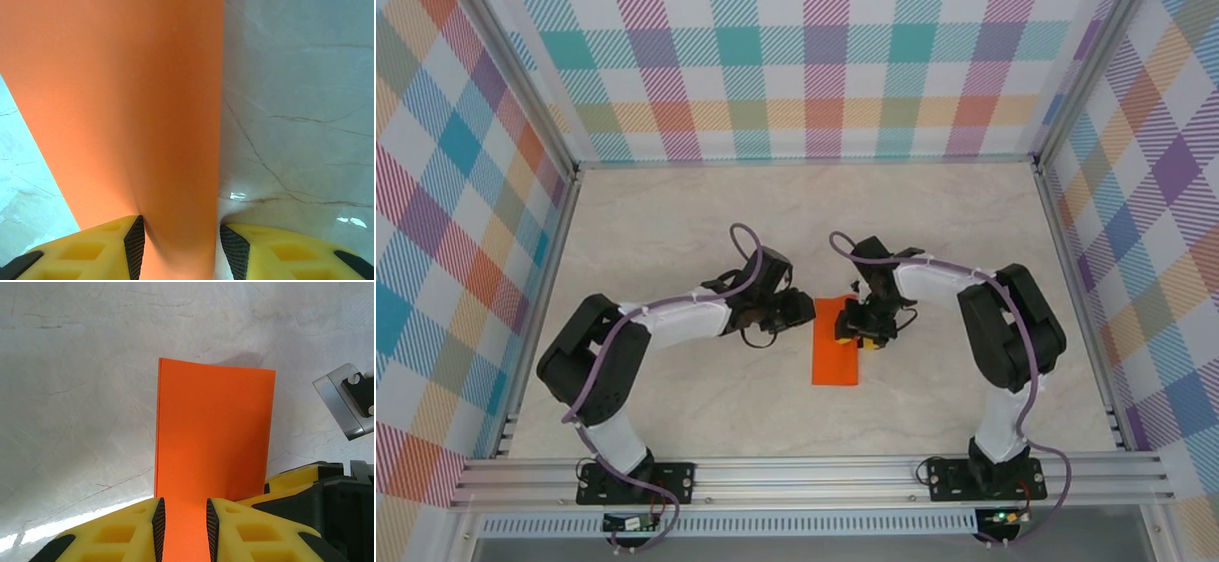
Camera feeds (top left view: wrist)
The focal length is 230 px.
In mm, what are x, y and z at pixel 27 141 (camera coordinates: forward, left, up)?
(97, 67, 0)

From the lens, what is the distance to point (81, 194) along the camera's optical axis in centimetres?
10.5

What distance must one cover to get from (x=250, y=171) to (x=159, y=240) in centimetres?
5.5

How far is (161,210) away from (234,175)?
3.3 centimetres

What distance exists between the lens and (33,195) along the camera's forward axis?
0.129 m

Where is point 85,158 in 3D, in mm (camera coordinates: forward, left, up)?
(86, 37, -6)

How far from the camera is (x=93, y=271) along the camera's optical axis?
5.5cm

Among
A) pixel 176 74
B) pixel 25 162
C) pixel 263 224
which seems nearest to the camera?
pixel 176 74

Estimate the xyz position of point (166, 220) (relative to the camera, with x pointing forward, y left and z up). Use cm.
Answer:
(8.7, 0.7, -3.0)

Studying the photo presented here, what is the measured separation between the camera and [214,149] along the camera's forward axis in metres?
0.062

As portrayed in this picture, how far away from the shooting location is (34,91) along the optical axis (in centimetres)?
7.6

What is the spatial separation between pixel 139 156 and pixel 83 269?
34 millimetres

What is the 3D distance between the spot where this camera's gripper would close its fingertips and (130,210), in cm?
2.4

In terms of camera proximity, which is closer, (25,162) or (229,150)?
(229,150)

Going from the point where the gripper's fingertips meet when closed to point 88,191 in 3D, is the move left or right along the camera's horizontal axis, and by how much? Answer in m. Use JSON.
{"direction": "left", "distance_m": 0.044}

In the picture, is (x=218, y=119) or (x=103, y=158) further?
(x=103, y=158)

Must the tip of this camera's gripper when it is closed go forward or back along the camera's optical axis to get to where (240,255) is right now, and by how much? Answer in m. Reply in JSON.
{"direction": "back", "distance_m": 0.017}

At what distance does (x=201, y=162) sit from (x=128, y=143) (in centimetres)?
2.4

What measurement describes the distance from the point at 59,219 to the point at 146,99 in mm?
113

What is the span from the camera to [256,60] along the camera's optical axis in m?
0.046

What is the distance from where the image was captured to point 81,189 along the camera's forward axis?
0.335 feet

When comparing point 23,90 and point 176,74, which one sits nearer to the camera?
point 176,74

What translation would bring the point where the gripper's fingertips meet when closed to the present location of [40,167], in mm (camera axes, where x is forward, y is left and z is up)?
(13, 68, 22)

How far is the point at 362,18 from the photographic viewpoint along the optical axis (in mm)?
37

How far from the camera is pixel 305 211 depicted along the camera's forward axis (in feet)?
0.212

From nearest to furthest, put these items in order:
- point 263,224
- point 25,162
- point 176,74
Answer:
point 176,74 < point 263,224 < point 25,162
